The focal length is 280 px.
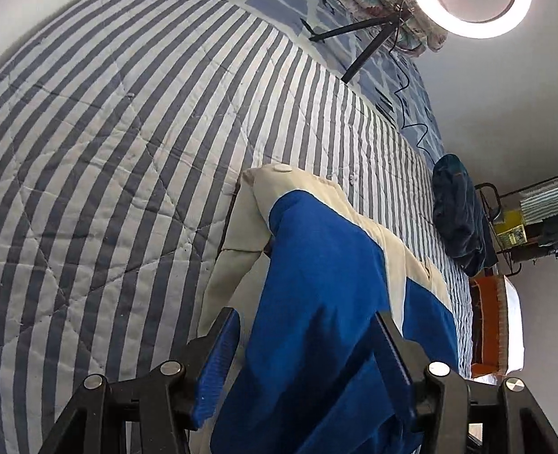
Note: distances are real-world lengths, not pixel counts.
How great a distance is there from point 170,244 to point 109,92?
0.450 ft

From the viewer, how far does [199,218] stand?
0.649ft

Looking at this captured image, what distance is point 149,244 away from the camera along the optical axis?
16.8cm

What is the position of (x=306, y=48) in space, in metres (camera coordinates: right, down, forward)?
(0.042, -0.326, 0.428)

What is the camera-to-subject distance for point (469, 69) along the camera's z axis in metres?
1.136

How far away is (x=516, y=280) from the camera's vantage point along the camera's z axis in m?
2.302

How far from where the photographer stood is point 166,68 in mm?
215

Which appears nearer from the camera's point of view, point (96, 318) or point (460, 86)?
point (96, 318)

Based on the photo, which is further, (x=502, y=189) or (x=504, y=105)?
(x=502, y=189)

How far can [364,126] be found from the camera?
0.449 metres

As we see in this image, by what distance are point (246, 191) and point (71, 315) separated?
0.156 meters

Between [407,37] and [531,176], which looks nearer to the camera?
[407,37]

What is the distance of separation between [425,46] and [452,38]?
1.737 ft

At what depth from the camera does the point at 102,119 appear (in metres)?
0.166

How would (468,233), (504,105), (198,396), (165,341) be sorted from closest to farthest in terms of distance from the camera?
(198,396) → (165,341) → (468,233) → (504,105)

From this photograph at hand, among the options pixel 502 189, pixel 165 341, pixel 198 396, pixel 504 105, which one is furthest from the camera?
pixel 502 189

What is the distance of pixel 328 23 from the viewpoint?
556mm

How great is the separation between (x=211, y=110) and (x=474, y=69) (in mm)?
1700

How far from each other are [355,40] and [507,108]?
1430mm

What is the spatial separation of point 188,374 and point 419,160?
65.0 cm

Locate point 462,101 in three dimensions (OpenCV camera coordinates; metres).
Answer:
(1.140, -0.830, 1.341)

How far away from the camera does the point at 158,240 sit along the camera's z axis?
0.568 feet

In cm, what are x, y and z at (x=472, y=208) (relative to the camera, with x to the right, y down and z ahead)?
(44.6, -5.1, 52.7)
